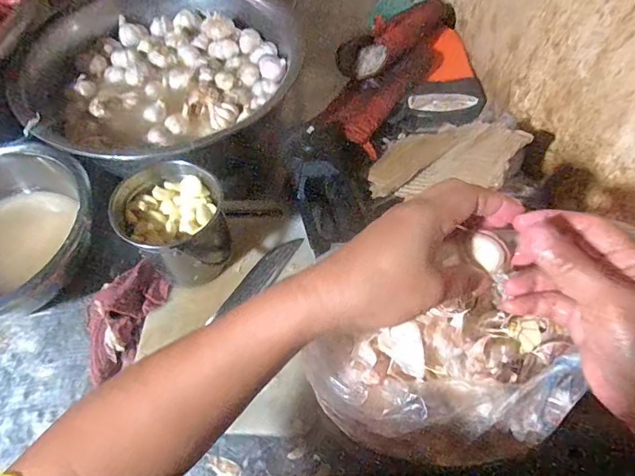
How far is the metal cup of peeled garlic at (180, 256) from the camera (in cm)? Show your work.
Endpoints: (175, 160), (176, 285)
True span ≈ 16.8 cm
Apparent span = √((176 − 175)² + (285 − 160)²) = 125 px
Focal length ≈ 420 px
Distance = focal length × true span / apparent span = 420 × 16.8 / 125 = 56.4 cm
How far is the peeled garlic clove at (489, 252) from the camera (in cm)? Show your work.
Endpoints: (489, 232), (489, 273)
True span ≈ 2.8 cm
Apparent span = 273 − 232 = 41 px
Distance = focal length × true span / apparent span = 420 × 2.8 / 41 = 28.7 cm
